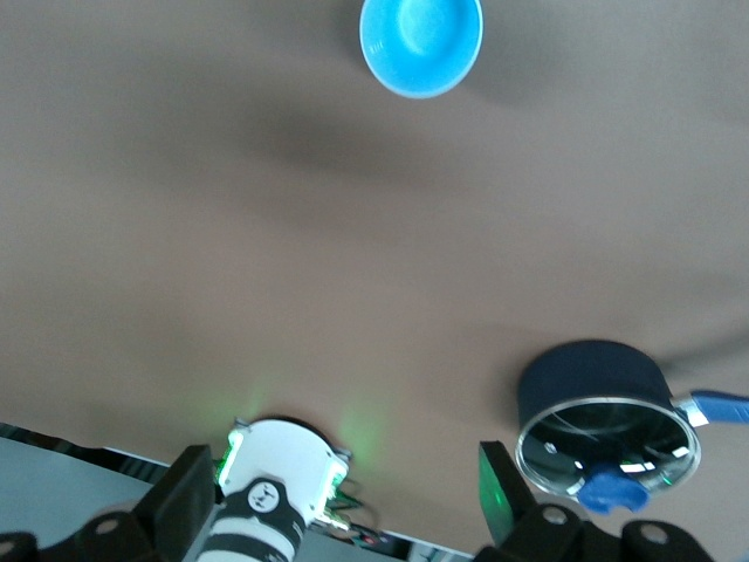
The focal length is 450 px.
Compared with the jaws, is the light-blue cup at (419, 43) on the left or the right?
That's right.
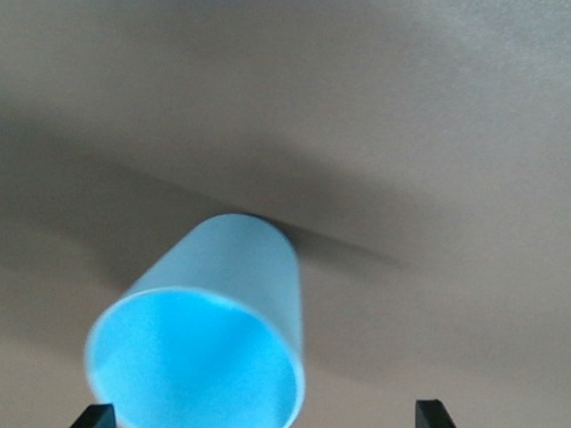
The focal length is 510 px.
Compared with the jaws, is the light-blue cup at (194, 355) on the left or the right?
That's left.
